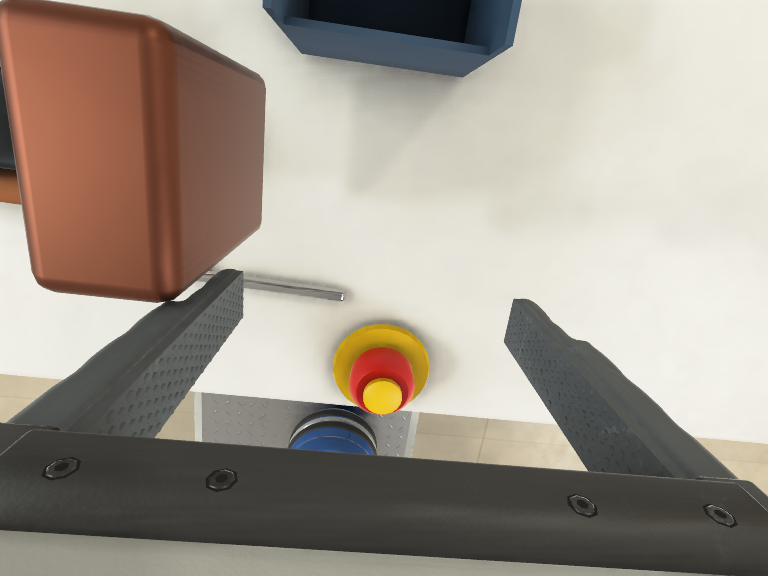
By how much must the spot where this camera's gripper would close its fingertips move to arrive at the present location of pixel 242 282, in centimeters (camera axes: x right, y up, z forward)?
(-6.3, 1.2, -1.1)

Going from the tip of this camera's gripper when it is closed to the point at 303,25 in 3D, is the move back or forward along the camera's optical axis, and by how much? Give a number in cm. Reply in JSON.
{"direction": "forward", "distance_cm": 2.0}

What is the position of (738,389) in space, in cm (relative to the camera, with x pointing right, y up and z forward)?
(35.4, -10.1, 42.7)

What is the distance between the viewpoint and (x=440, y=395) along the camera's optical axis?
0.419m

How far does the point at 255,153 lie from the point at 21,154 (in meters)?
0.111

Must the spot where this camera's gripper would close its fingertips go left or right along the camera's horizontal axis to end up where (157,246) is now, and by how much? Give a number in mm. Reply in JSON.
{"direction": "left", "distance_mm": 71}

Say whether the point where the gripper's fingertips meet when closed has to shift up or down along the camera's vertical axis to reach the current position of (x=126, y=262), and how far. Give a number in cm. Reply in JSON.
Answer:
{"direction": "up", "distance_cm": 1.8}

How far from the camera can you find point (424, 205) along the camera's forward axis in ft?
1.169

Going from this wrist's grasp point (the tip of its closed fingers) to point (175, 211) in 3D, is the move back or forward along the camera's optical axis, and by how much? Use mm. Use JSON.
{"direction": "back", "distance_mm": 68}

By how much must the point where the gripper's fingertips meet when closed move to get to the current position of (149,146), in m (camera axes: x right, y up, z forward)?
(-0.068, 0.052, -0.079)

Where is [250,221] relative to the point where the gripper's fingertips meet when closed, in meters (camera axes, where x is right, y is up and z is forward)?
(-0.070, 0.046, 0.025)

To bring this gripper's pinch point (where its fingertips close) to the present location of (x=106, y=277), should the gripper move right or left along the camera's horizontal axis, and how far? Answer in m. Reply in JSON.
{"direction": "left", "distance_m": 0.089}

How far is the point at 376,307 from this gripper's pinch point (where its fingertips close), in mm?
178

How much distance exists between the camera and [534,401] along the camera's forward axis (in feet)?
1.393

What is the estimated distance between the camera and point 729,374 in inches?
16.57

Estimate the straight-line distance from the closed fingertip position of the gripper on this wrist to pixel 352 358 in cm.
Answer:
18.7

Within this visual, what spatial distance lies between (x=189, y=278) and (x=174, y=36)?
0.254 ft

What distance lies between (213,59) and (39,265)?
9.3 cm

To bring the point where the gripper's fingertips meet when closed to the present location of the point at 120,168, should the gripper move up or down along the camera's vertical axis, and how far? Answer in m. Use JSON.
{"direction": "up", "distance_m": 0.046}

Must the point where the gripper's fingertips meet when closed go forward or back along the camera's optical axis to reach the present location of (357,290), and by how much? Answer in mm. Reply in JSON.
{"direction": "forward", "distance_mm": 172}
